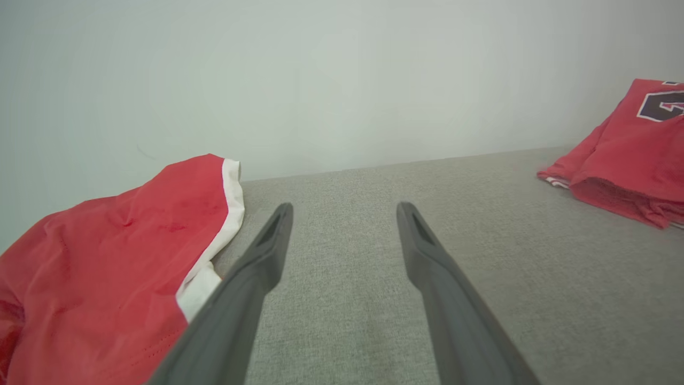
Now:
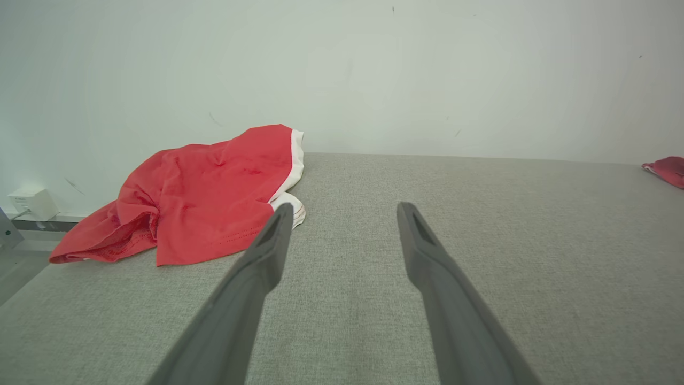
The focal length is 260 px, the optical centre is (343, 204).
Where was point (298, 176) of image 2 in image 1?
[236, 226]
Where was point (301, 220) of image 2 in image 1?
hidden
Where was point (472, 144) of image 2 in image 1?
[454, 138]
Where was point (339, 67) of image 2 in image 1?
[285, 69]
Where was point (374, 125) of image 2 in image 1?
[339, 132]
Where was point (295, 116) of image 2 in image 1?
[241, 135]
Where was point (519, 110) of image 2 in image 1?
[501, 93]
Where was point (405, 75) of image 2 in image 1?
[365, 69]
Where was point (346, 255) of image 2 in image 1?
[304, 374]
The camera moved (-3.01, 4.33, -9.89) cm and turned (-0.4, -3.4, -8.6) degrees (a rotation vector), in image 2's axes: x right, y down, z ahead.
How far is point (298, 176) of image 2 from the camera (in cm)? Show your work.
Match in image 1: (236, 226)
Lens distortion: small
Corrected for the turn = (236, 226) rotated by (0.4, 3.4, 8.6) degrees = (252, 209)
Parallax in x = 252 − 298 = -46 px
Pixels from centre = 252 − 343 = -91 px
Depth = (focal length × move right − pixels from centre × move ahead) / parallax = (260 × (-3.01) − (-91) × (-9.89)) / (-46) = (-782.6 − 899.99) / (-46) = -1682.59 / (-46) = 36.6 cm
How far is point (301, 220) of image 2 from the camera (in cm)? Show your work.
Match in image 1: hidden, so can't triangulate
Estimated depth ≈ 28.1 cm
